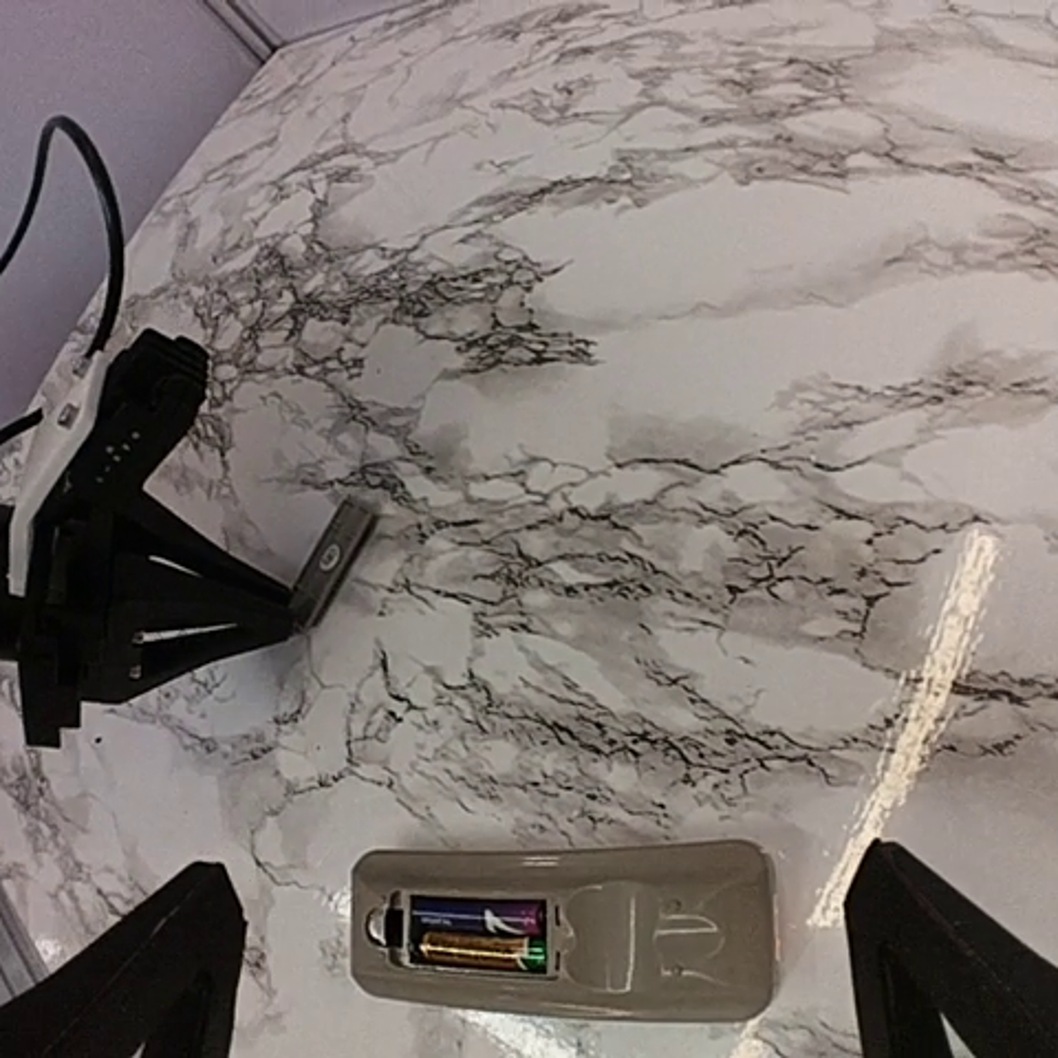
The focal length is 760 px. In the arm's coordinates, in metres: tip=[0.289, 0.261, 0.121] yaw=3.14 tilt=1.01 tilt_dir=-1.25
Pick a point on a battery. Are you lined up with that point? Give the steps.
Battery: pixel (444, 948)
Going straight down, the gripper lands at: (718, 883)
Gap right in the image ≈ -0.081 m
Gap up in the image ≈ -0.018 m
Image right, in the arm's axes = (cos(yaw), sin(yaw)) = (cos(3.14), sin(3.14)) = (-1.000, 0.002)
Image up, in the arm's axes = (-sin(yaw), cos(yaw)) = (-0.002, -1.000)
Move = gap right × image right + gap up × image up = -0.081 × (-1.000, 0.002) + (-0.018) × (-0.002, -1.000) = (0.081, 0.018) m
New position = tip + move = (0.289, 0.261) + (0.081, 0.018) = (0.370, 0.279) m
Distance to move = √(0.081² + 0.018²) = 0.083 m
Lined up (within 0.02 m)? 0.083 ≥ 0.02, so no
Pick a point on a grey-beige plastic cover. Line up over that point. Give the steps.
Grey-beige plastic cover: pixel (664, 926)
Going straight down, the gripper lands at: (718, 883)
Gap right in the image ≈ -0.014 m
Gap up in the image ≈ -0.010 m
Image right, in the arm's axes = (cos(yaw), sin(yaw)) = (cos(3.14), sin(3.14)) = (-1.000, 0.002)
Image up, in the arm's axes = (-sin(yaw), cos(yaw)) = (-0.002, -1.000)
Move = gap right × image right + gap up × image up = -0.014 × (-1.000, 0.002) + (-0.010) × (-0.002, -1.000) = (0.014, 0.010) m
New position = tip + move = (0.289, 0.261) + (0.014, 0.010) = (0.303, 0.271) m
Distance to move = √(0.014² + 0.010²) = 0.017 m
Lined up before the move (within 0.02 m)? 0.017 < 0.02, so yes
